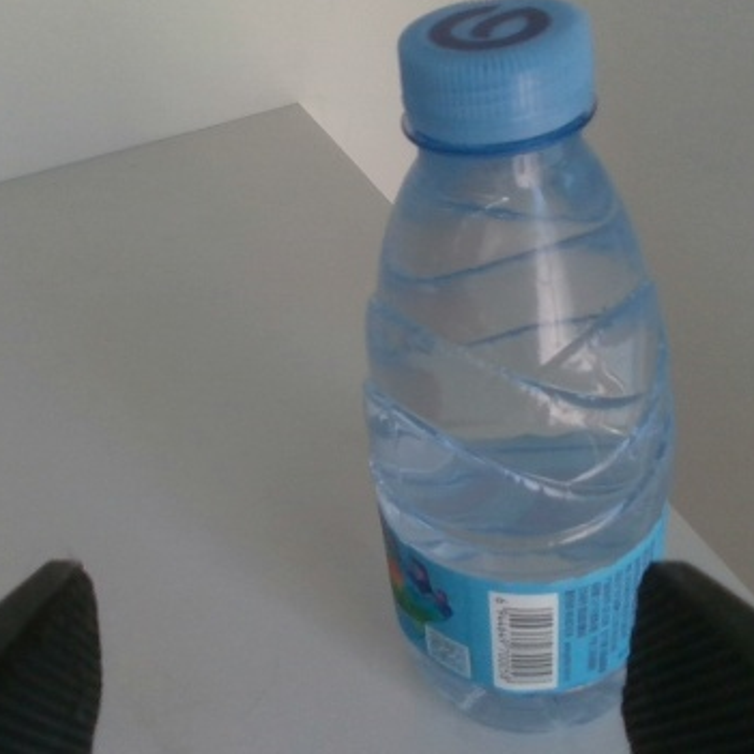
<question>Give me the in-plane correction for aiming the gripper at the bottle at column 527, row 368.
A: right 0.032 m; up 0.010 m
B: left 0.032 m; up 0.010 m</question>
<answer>A</answer>
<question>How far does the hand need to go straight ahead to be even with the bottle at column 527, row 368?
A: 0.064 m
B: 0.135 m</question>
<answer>A</answer>
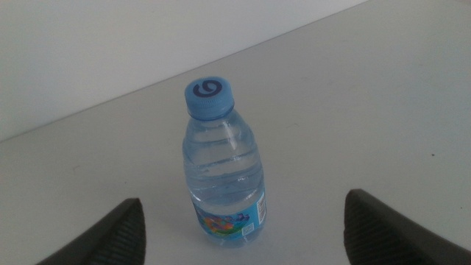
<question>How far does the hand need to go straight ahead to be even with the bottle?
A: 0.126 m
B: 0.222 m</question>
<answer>A</answer>
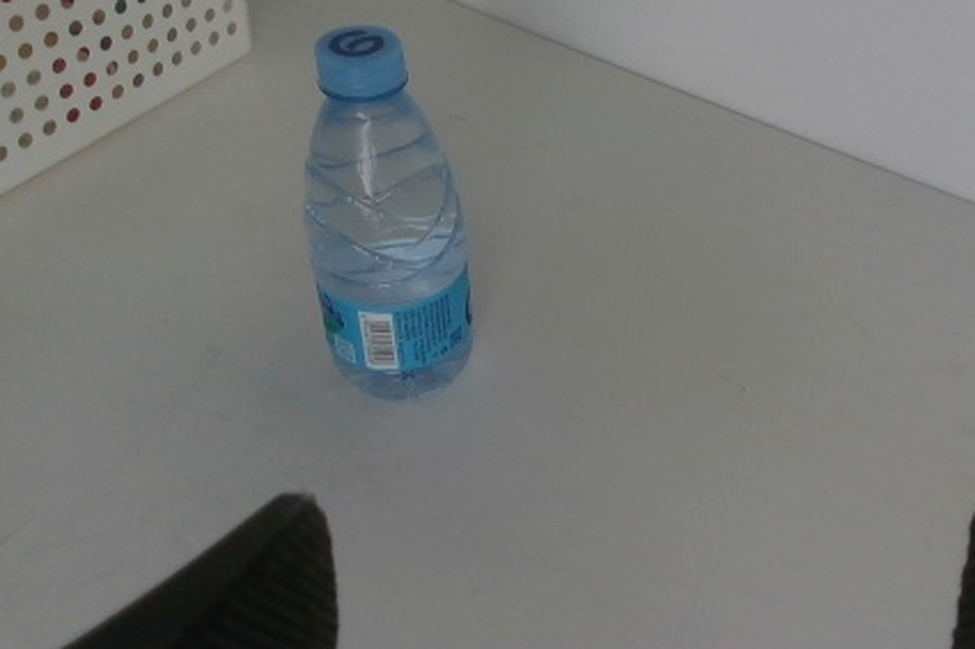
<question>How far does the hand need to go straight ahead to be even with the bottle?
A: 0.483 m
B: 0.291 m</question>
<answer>B</answer>
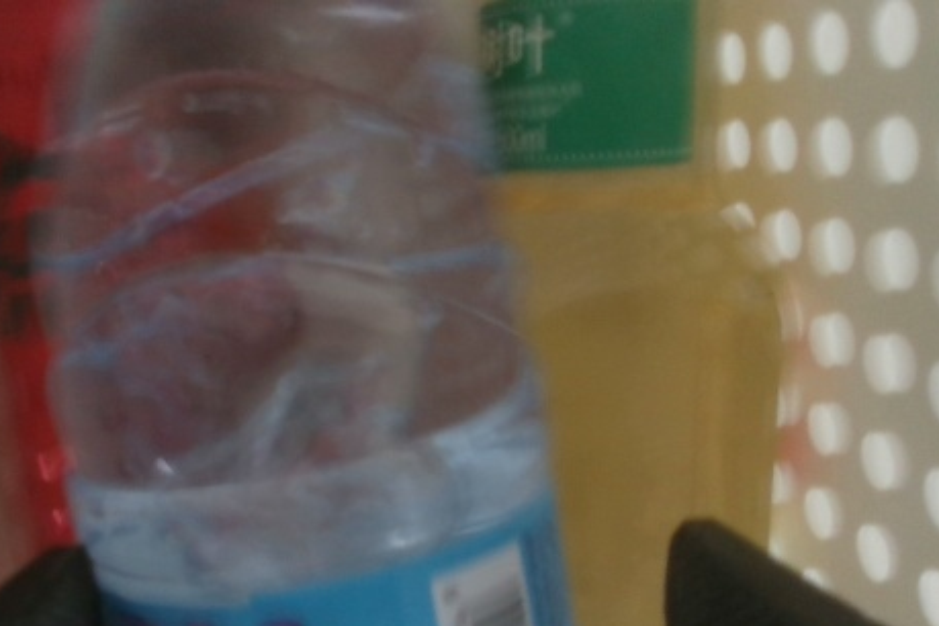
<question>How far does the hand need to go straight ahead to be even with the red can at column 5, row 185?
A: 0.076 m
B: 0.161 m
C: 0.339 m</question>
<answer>A</answer>
